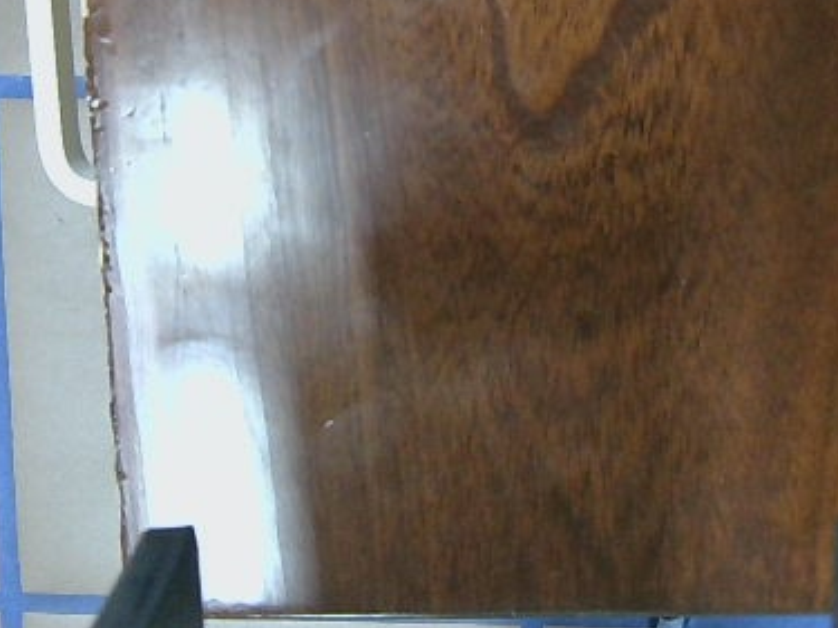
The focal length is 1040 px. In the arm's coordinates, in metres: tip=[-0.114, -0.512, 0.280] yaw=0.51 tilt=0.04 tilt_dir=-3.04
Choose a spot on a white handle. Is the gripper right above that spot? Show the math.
White handle: pixel (48, 56)
Where the gripper would land: (497, 389)
Offset right in the picture ≈ -0.120 m
Offset up in the picture ≈ 0.080 m
Picture right, in the arm's axes = (cos(yaw), sin(yaw)) = (cos(0.51), sin(0.51)) = (0.873, 0.488)
Picture up, in the arm's axes = (-sin(yaw), cos(yaw)) = (-0.488, 0.873)
Move = offset right × picture right + offset up × picture up = -0.120 × (0.873, 0.488) + 0.080 × (-0.488, 0.873) = (-0.144, 0.011) m
Target = tip + move = (-0.114, -0.512) + (-0.144, 0.011) = (-0.258, -0.501) m
Distance to move = √((-0.144)² + 0.011²) = 0.144 m
Lined up (within 0.02 m)? 0.144 ≥ 0.02, so no
